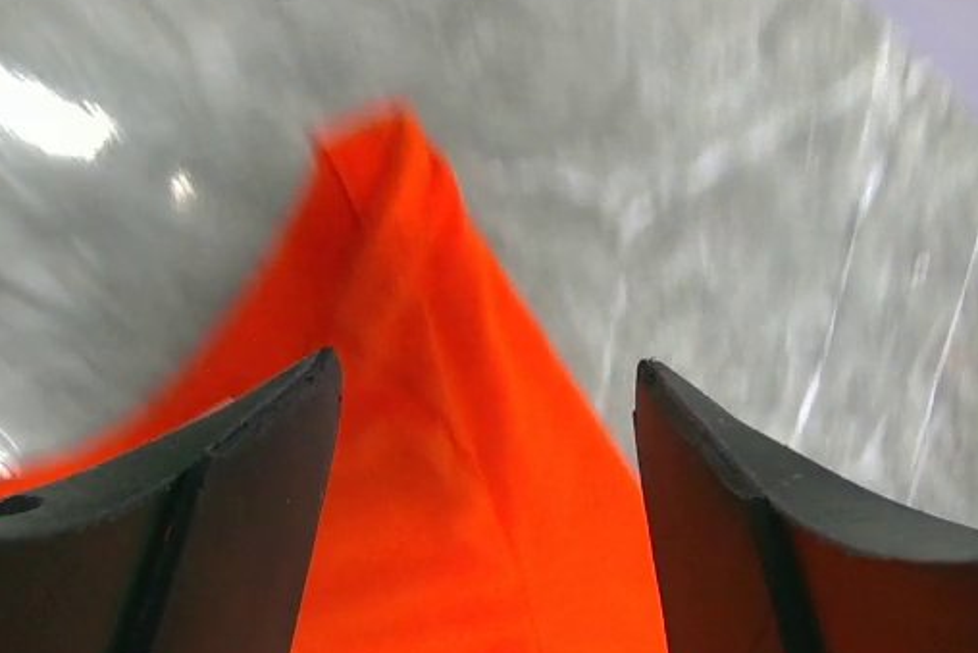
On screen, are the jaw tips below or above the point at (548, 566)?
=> above
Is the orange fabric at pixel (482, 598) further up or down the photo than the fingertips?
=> down
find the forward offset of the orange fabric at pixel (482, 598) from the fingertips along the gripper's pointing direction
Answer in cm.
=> 1.0
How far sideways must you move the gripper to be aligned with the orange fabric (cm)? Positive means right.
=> -0.7
